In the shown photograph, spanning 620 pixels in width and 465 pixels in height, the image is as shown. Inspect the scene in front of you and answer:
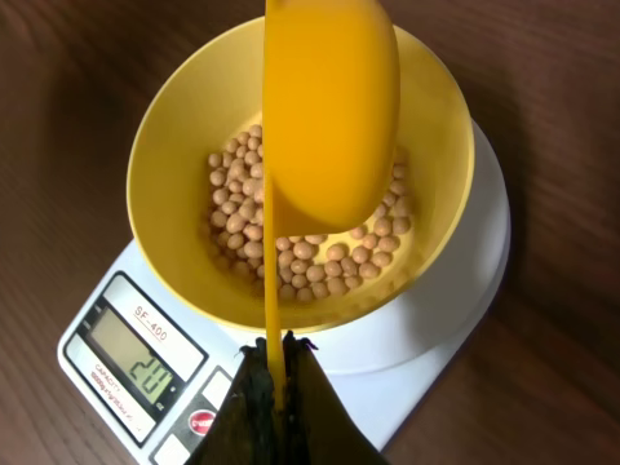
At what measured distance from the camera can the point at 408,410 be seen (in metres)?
0.173

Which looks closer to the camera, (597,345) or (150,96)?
(597,345)

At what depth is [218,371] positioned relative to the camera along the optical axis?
0.614ft

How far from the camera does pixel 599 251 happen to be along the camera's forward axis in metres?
0.199

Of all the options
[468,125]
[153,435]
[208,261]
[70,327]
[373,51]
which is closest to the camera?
[373,51]

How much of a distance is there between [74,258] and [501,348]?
0.234 metres

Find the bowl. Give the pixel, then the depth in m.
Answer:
(180, 123), 0.168 m

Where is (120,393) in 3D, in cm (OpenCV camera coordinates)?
(-9.3, 7.9, 19.6)

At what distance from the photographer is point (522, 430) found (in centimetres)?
18.3

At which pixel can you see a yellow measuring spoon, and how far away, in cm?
(328, 105), 9.5 cm

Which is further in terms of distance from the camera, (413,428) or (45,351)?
(45,351)

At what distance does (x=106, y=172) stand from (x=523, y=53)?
0.249 m

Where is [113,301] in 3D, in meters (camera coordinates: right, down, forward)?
(-0.102, 0.036, 0.206)

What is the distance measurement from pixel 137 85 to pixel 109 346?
171 millimetres

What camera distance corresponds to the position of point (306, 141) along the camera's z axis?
0.096m

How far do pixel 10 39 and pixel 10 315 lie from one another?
0.221 m

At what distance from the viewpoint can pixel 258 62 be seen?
171mm

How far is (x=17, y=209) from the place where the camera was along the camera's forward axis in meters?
0.257

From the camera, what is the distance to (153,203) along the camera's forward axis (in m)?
0.154
